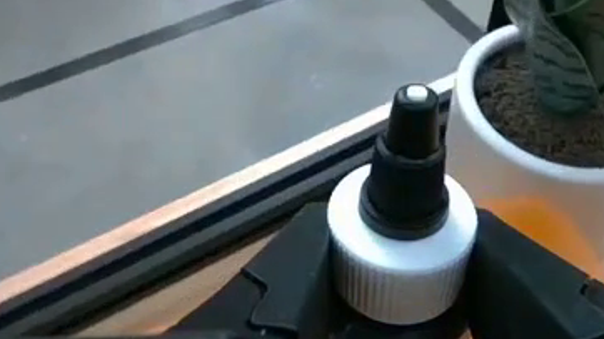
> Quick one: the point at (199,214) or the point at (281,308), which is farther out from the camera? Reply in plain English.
It would be the point at (199,214).
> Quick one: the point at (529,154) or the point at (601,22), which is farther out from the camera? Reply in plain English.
It would be the point at (529,154).
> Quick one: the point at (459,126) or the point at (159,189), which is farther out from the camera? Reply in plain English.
It would be the point at (159,189).
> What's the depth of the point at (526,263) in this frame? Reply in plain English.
That's 0.078 metres.
